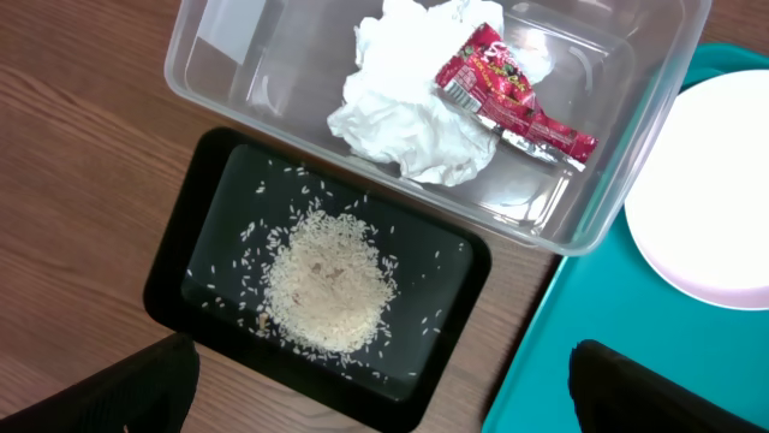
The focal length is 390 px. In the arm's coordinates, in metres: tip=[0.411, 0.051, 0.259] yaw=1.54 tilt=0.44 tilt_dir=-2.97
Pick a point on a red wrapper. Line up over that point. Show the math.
Red wrapper: at (482, 78)
Spot straight below the gripper: (413, 248)
Gap right in the picture ≈ 0.057 m
Gap up in the picture ≈ 0.141 m
Picture right, in the arm's axes = (cos(yaw), sin(yaw)) = (cos(1.54), sin(1.54)) = (0.031, 1.000)
Picture up, in the arm's axes = (-sin(yaw), cos(yaw)) = (-1.000, 0.031)
Move = gap right · picture right + gap up · picture up = 0.057 · (0.031, 1.000) + 0.141 · (-1.000, 0.031) = (-0.139, 0.061) m
Target = tip + move = (0.411, 0.051) + (-0.139, 0.061) = (0.272, 0.112) m
Distance to move = √((-0.139)² + 0.061²) = 0.152 m
Lined up before the move (within 0.02 m)? 0.152 ≥ 0.02, so no
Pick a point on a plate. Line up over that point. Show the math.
Plate: at (698, 199)
Spot straight below the gripper: (413, 248)
Gap right in the picture ≈ 0.240 m
Gap up in the picture ≈ 0.045 m
Picture right, in the arm's axes = (cos(yaw), sin(yaw)) = (cos(1.54), sin(1.54)) = (0.031, 1.000)
Picture up, in the arm's axes = (-sin(yaw), cos(yaw)) = (-1.000, 0.031)
Move = gap right · picture right + gap up · picture up = 0.240 · (0.031, 1.000) + 0.045 · (-1.000, 0.031) = (-0.038, 0.241) m
Target = tip + move = (0.411, 0.051) + (-0.038, 0.241) = (0.373, 0.292) m
Distance to move = √((-0.038)² + 0.241²) = 0.244 m
Lined up before the move (within 0.02 m)? 0.244 ≥ 0.02, so no
